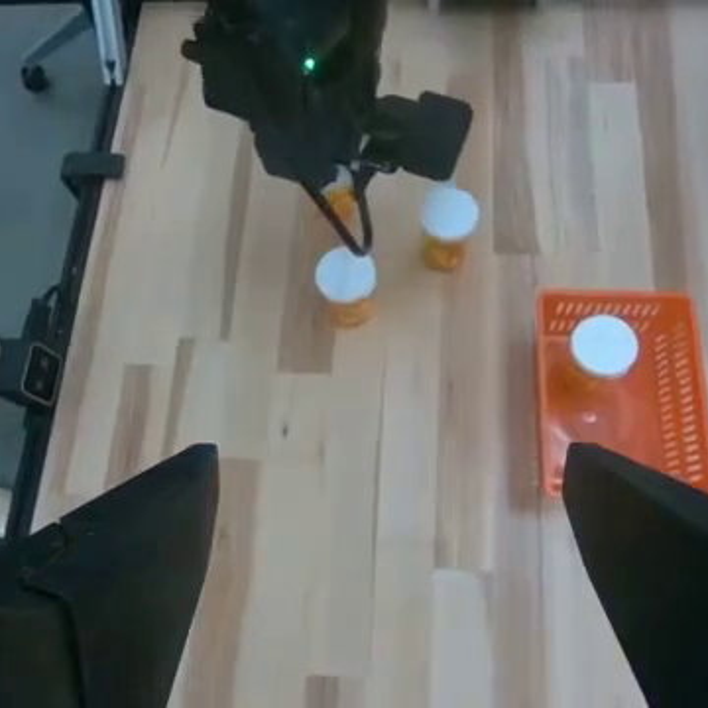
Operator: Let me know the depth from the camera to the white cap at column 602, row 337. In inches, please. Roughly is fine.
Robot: About 18 inches from the camera.
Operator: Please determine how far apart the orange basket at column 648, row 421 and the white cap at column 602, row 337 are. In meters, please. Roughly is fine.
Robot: Close to 0.09 meters.
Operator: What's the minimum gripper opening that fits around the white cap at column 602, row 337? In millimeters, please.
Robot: roughly 46 millimeters
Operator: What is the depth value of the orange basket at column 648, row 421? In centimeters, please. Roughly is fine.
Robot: Close to 49 centimeters.
